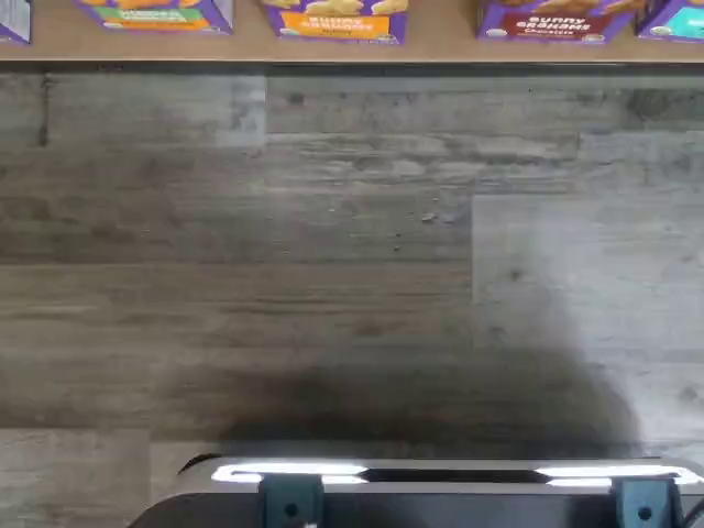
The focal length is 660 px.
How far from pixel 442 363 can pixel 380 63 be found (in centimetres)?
35.2

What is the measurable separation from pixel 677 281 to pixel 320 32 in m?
0.496

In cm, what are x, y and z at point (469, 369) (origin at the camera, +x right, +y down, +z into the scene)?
(12.9, 11.1, 79.1)

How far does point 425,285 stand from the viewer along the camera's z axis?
79.1cm

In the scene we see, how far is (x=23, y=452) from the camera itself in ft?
2.648

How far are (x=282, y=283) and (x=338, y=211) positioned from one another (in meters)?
0.109

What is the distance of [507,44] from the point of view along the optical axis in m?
0.718

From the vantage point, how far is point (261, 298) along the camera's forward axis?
797 millimetres

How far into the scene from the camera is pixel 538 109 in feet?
2.583

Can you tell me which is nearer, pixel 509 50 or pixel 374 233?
pixel 509 50

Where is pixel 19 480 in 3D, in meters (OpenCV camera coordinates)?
(-0.414, 0.247, 0.807)

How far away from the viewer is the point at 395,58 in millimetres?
724

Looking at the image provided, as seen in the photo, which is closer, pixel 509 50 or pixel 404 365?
pixel 509 50

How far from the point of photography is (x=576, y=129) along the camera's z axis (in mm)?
786

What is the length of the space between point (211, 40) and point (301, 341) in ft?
1.161

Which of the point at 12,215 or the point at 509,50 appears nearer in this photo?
the point at 509,50

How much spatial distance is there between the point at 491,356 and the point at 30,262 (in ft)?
1.854

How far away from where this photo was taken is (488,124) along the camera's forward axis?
0.789 metres

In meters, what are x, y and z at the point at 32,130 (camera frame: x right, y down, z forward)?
(-0.395, -0.175, 0.803)

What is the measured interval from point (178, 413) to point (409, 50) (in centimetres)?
49.8

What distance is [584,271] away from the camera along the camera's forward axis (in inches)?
30.97
